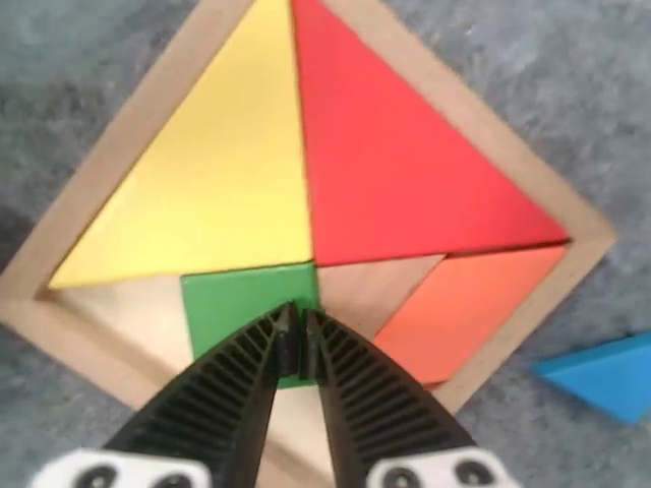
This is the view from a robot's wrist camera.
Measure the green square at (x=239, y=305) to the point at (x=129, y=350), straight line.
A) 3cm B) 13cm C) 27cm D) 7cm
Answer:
A)
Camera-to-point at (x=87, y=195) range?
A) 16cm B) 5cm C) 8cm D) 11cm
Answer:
D)
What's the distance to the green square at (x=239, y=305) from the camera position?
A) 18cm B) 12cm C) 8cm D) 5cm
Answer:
B)
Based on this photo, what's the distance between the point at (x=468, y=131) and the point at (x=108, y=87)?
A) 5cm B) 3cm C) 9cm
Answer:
C)
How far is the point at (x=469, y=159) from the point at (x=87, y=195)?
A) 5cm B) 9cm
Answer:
B)
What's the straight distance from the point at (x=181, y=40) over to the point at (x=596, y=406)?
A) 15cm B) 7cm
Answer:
A)
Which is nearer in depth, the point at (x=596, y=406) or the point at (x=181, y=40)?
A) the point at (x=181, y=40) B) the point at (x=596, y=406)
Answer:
A)
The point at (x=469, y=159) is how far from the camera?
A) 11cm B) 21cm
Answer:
A)
